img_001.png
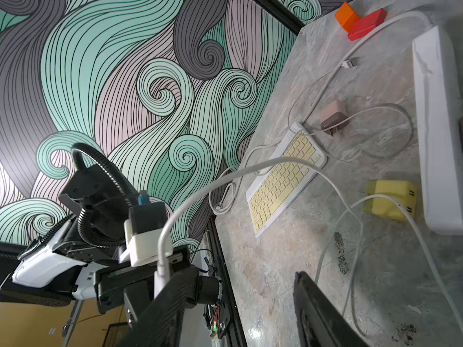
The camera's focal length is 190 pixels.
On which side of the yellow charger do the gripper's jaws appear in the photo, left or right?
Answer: Left
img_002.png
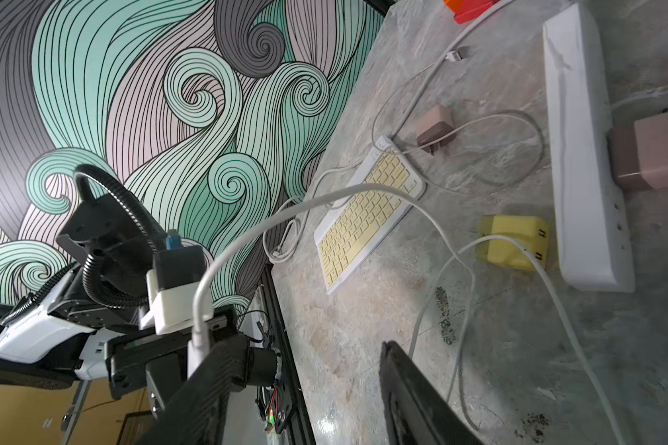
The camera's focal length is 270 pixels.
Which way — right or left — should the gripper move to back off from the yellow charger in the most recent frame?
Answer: Left
